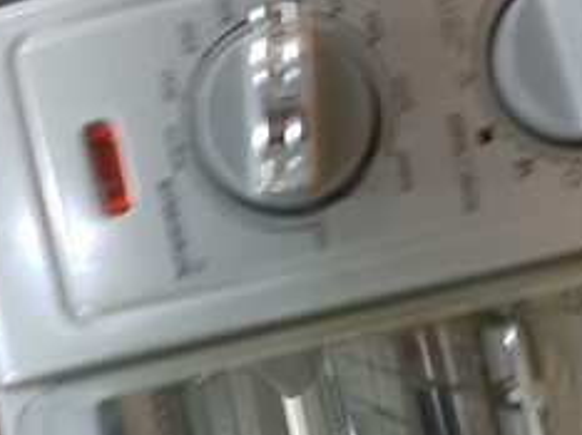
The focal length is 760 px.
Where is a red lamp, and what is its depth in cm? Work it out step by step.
Location: (110, 167)
Edges: (98, 121), (117, 214)
Apparent size = sqrt((117 - 98)**2 + (214 - 121)**2) = 95 px
Real size ~ 1.9 cm
Distance from the camera = focal length * real size / apparent size = 760 * 1.9 / 95 = 15.2 cm
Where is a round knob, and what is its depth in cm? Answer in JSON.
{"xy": [277, 110], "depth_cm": 13.5}
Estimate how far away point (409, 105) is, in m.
0.157
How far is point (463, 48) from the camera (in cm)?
15.7
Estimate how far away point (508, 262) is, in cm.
15.9
